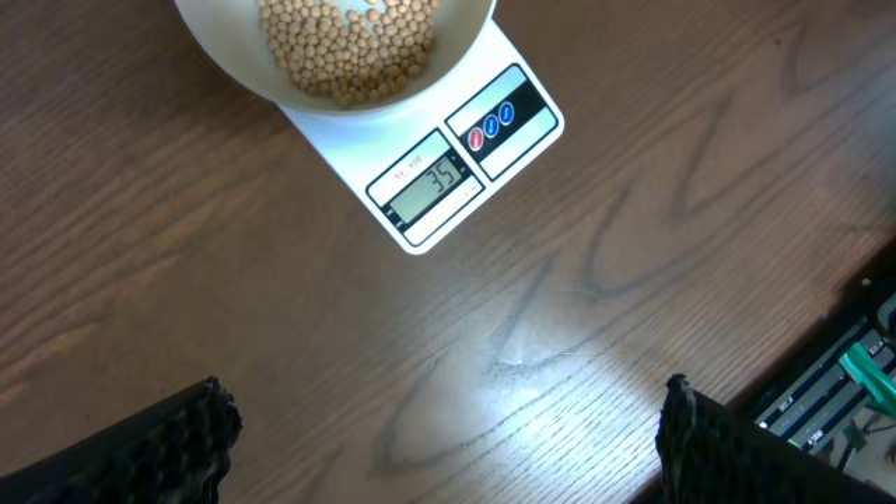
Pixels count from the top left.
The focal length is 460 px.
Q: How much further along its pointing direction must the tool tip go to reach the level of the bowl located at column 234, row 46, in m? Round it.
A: roughly 0.20 meters
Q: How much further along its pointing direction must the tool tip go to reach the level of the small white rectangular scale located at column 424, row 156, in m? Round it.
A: roughly 0.24 meters
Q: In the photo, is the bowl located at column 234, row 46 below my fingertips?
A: no
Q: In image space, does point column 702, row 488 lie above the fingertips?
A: no
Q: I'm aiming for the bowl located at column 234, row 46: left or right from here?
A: left
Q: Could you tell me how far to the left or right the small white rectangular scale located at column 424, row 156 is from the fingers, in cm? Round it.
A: 2 centimeters to the left
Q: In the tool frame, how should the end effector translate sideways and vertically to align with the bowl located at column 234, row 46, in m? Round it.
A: 0.12 meters to the left, 0.06 meters up
